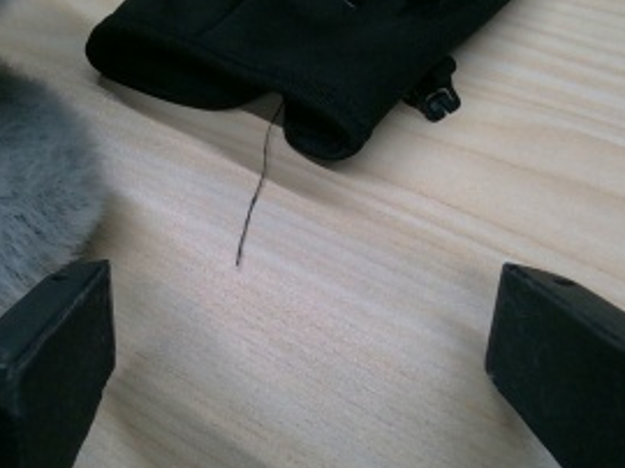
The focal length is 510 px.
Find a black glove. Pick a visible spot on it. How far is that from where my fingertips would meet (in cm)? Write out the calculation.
Where the fingertips would meet: pixel (291, 281), depth ~ 11.2 cm
Black glove: pixel (336, 40), depth ~ 13.2 cm
Ahead = object depth - fingertip depth = 13.2 - 11.2 = 2.0 cm
Right of the fingertips ~ 1.4 cm
Down from the fingertips ~ -6.2 cm
Straight-line distance = sqrt(ahead**2 + right**2 + down**2) = sqrt(2.0**2 + 1.4**2 + (-6.2)**2) = 6.7 cm
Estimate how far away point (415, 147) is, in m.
0.14
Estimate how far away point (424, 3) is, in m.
0.15
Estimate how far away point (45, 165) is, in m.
0.10
